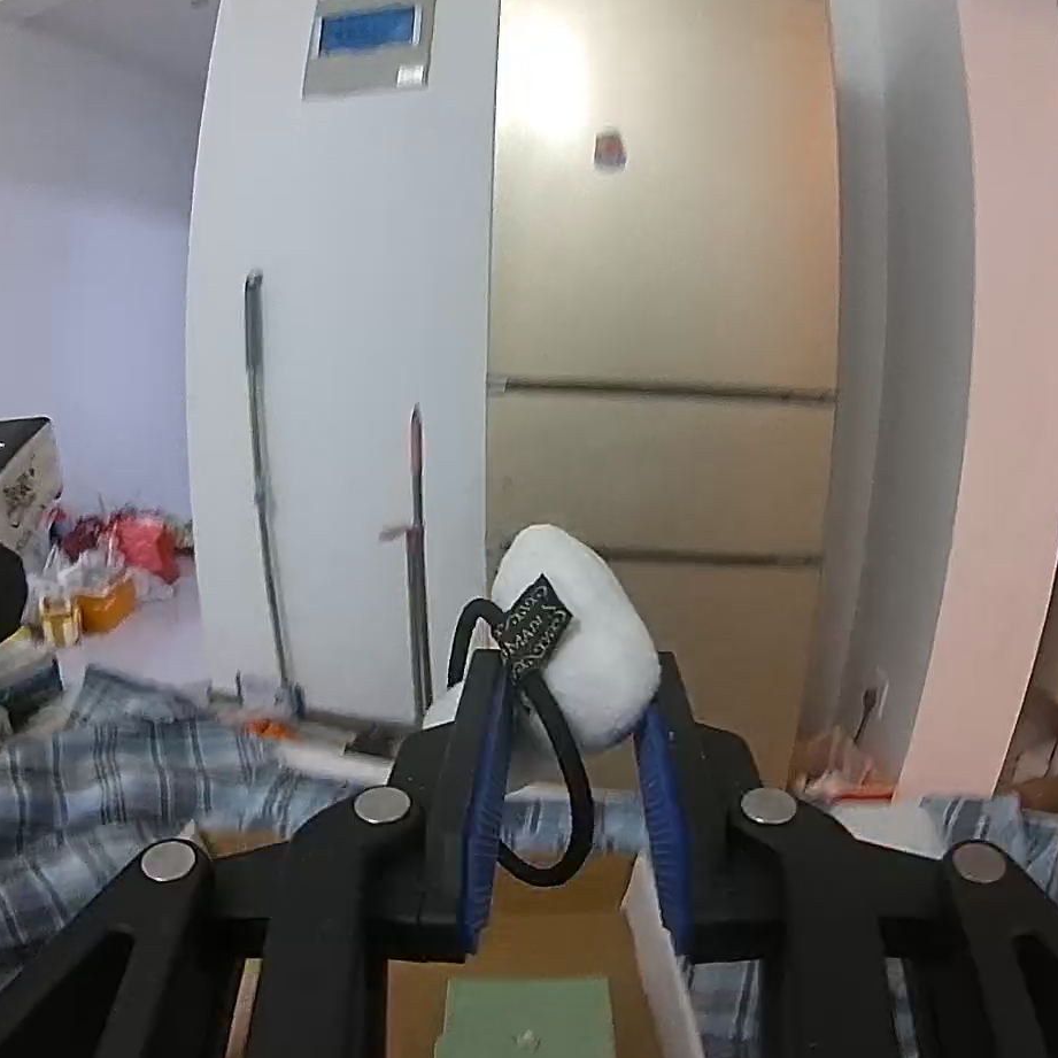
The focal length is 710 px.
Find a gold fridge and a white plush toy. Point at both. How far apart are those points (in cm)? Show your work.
Gold fridge: at (659, 321), depth ≈ 98.9 cm
White plush toy: at (585, 642), depth ≈ 11.0 cm
Offset across the image ≈ 29.8 cm
Depth offset = 98.9 − 11.0 = 87.9 cm
Total distance = √(offset across the image² + depth offset²) = √(29.8² + 87.9²) = 92.8 cm
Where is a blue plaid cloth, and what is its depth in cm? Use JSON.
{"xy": [51, 792], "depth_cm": 31.8}
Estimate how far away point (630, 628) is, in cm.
11.1
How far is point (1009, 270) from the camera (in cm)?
96.6
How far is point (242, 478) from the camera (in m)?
1.67
